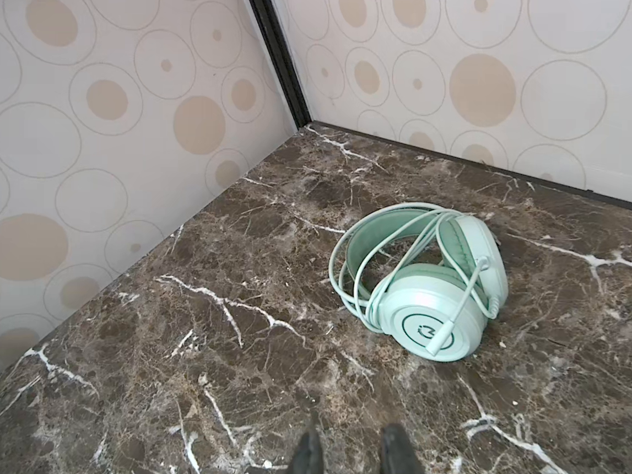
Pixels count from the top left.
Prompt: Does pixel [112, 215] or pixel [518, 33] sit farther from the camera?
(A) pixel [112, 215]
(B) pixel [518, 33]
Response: (A) pixel [112, 215]

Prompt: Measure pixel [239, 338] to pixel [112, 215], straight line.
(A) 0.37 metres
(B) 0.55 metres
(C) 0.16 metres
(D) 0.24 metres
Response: (A) 0.37 metres

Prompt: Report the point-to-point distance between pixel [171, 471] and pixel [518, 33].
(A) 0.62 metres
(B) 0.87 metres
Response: (A) 0.62 metres

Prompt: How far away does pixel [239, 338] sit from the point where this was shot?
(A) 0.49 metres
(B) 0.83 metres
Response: (A) 0.49 metres

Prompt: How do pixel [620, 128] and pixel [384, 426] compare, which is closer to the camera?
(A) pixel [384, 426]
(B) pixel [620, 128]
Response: (A) pixel [384, 426]

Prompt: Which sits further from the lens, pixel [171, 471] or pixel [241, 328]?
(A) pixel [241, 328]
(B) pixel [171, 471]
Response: (A) pixel [241, 328]

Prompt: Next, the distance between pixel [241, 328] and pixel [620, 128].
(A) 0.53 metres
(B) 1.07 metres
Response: (A) 0.53 metres

